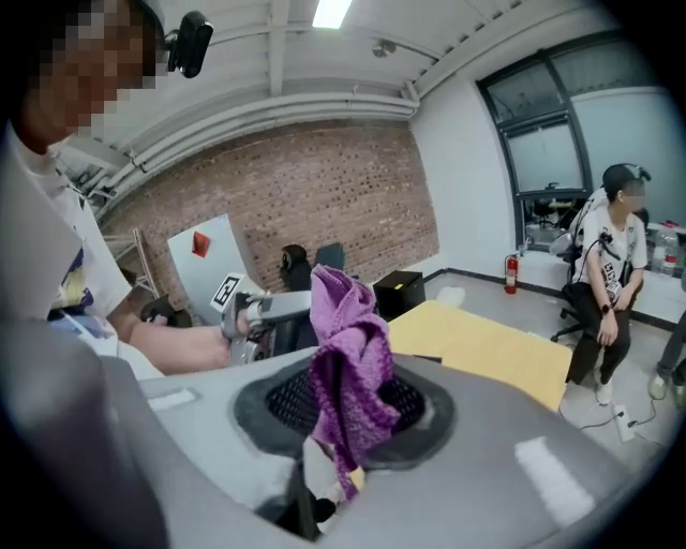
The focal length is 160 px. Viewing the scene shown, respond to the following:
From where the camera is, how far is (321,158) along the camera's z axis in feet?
5.29

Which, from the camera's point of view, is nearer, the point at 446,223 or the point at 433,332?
the point at 433,332

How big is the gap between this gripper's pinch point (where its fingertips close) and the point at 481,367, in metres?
0.46

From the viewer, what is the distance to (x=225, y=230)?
3.109 ft

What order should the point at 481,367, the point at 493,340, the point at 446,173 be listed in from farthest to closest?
the point at 446,173 > the point at 493,340 > the point at 481,367

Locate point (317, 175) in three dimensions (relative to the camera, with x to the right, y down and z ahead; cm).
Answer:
(-34.9, -109.5, 164.1)

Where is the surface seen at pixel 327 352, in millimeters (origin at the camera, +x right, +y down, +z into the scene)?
(-10, 35, 68)

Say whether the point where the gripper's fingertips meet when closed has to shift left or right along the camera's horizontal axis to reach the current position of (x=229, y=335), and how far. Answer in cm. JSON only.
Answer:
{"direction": "left", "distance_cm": 15.7}

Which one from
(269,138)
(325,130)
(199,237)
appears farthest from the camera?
(325,130)

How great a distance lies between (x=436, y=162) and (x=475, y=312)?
1.98m

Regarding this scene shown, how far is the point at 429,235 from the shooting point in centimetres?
224.8

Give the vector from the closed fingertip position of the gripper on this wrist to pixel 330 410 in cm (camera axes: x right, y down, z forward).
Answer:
(-0.2, 1.7, -3.8)

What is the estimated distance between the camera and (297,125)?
1444 millimetres

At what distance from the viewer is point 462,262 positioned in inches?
81.46

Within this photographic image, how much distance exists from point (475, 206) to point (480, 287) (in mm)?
1012

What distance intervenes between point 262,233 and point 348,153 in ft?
4.51

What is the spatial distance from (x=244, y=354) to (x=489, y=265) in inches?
96.81

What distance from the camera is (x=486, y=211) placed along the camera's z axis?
59.43 inches

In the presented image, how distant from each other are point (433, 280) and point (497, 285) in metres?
0.90

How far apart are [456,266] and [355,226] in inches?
64.25

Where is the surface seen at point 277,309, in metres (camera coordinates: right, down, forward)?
(-0.089, 0.045, 0.188)

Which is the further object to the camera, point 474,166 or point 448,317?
point 474,166

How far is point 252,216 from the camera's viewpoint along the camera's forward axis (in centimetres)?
148.6

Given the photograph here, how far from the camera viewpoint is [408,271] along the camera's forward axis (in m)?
1.70

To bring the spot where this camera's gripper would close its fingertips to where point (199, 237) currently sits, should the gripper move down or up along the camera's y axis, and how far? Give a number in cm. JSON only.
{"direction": "up", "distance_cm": 29.8}

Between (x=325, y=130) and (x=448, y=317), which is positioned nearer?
(x=448, y=317)

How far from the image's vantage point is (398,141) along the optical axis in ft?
6.14
